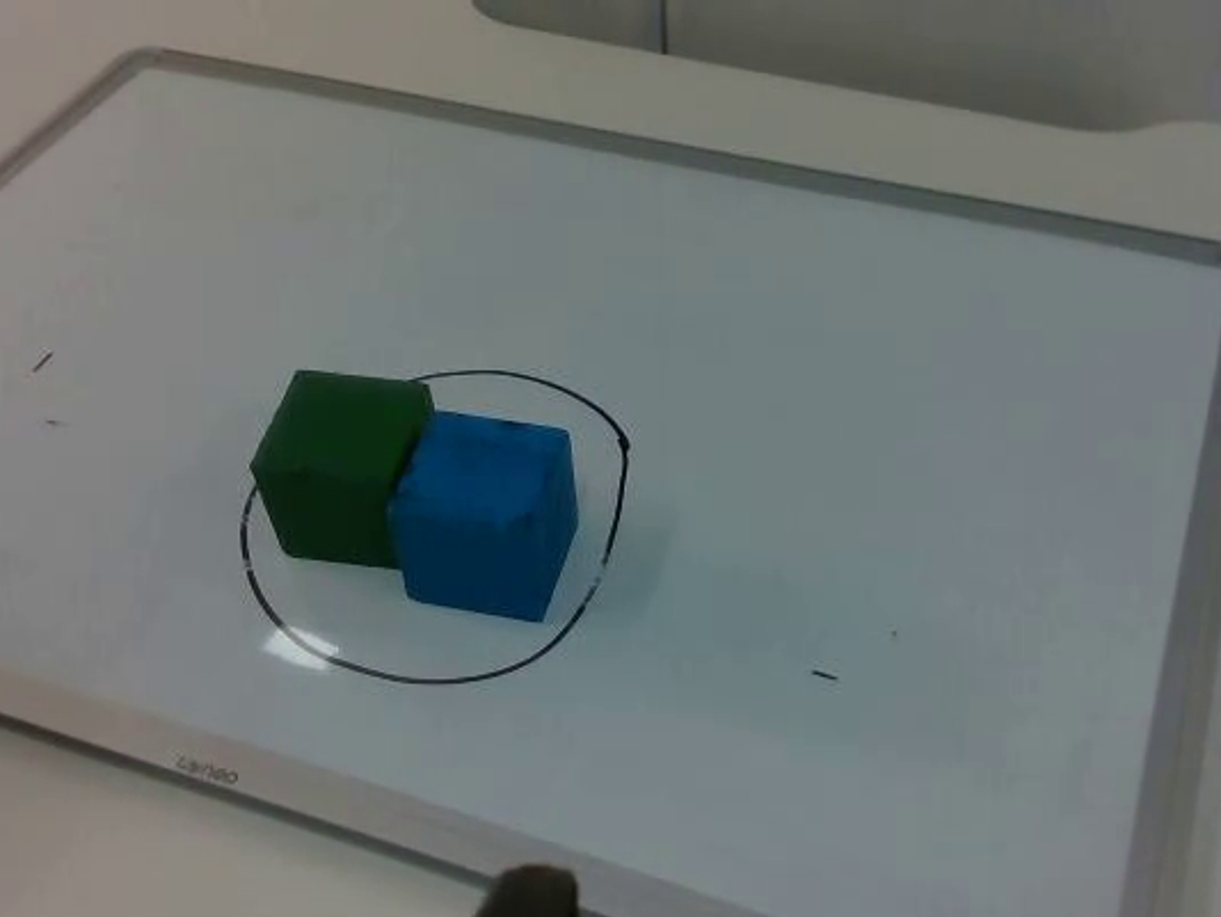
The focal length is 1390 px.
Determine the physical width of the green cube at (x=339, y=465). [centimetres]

Approx. 5.2 cm.

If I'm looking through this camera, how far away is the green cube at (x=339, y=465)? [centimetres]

Approx. 46.9 cm.

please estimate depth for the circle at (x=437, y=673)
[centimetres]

Approx. 47.4 cm.

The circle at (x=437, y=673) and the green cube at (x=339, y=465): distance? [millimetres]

Approx. 78 mm.

